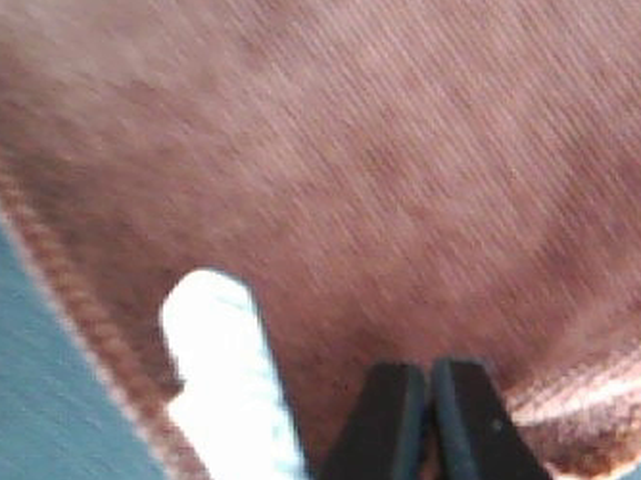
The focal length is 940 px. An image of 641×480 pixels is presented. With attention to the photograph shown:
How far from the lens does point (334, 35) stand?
17.7 centimetres

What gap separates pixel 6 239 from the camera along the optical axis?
20.4cm

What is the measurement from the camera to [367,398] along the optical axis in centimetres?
10.6

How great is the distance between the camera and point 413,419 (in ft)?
0.33

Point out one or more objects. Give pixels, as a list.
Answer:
- white tag [233,400]

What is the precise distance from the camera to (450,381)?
0.11 m

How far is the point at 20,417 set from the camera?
0.739 ft

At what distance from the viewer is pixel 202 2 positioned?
17.7 centimetres
